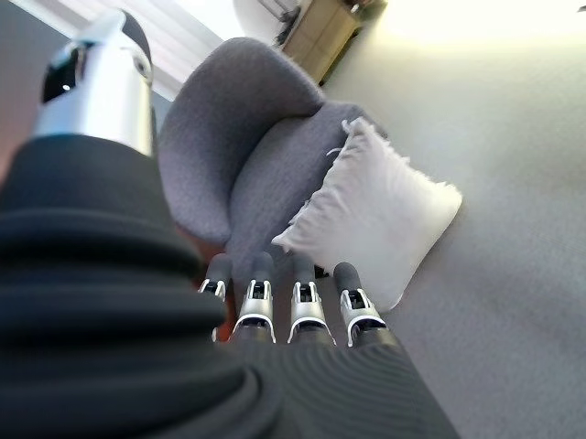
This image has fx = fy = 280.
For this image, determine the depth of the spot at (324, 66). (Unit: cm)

202.9 cm

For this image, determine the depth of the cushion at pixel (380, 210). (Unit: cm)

71.8 cm

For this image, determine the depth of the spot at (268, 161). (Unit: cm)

105.3 cm

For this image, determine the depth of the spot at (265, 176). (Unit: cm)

100.6 cm

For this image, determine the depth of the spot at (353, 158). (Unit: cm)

73.4 cm

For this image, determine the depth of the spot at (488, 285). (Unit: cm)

68.8 cm

